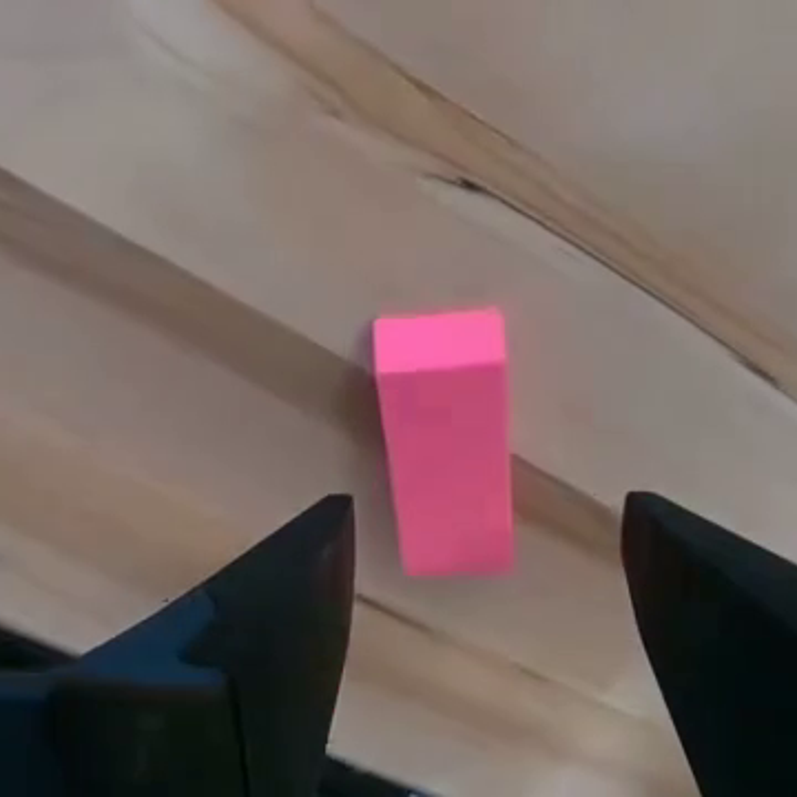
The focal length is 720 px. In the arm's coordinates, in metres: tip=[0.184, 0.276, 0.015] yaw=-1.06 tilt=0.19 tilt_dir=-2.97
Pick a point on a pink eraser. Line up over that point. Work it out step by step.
Pink eraser: pixel (443, 439)
Where the gripper would land: (498, 467)
Gap right in the picture ≈ -0.009 m
Gap up in the picture ≈ 0.006 m
Picture right, in the arm's axes = (cos(yaw), sin(yaw)) = (cos(-1.06), sin(-1.06)) = (0.489, -0.872)
Picture up, in the arm's axes = (-sin(yaw), cos(yaw)) = (0.872, 0.489)
Move = gap right * picture right + gap up * picture up = -0.009 * (0.489, -0.872) + 0.006 * (0.872, 0.489) = (0.001, 0.011) m
Target = tip + move = (0.184, 0.276) + (0.001, 0.011) = (0.185, 0.287) m
Length of the move = sqrt(0.001^2 + 0.011^2) = 0.011 m
Lined up before the move (within 0.02 m)? 0.011 < 0.02, so yes
